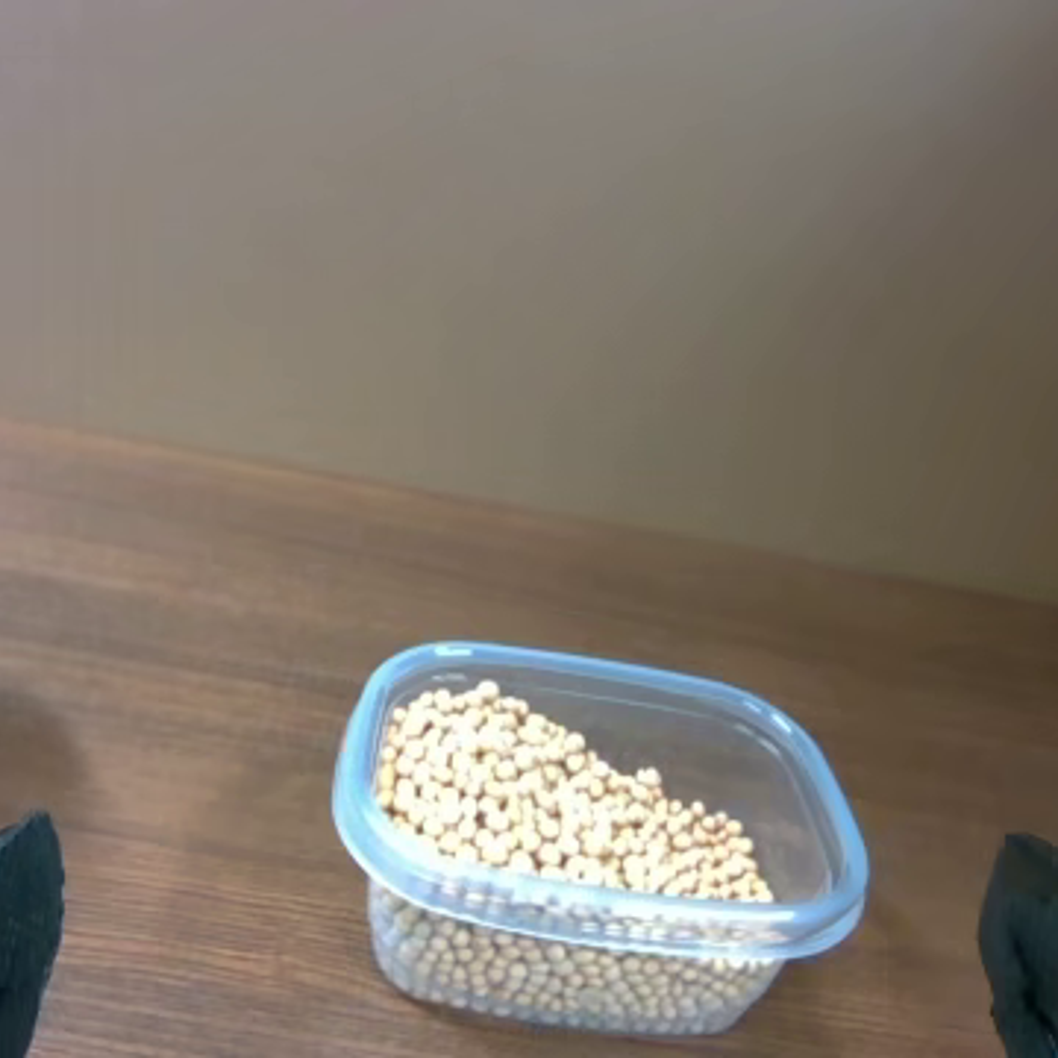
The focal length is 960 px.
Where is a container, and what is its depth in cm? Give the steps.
Position in the image: (518, 944)
Opposite edges: (337, 809), (867, 882)
Size in pixels = √((867 − 337)² + (882 − 809)²) = 535 px
Actual size ≈ 15.2 cm
Distance = focal length × actual size / size in pixels = 960 × 15.2 / 535 = 27.3 cm
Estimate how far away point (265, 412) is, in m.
0.611
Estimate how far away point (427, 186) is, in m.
0.552
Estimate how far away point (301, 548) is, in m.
0.530
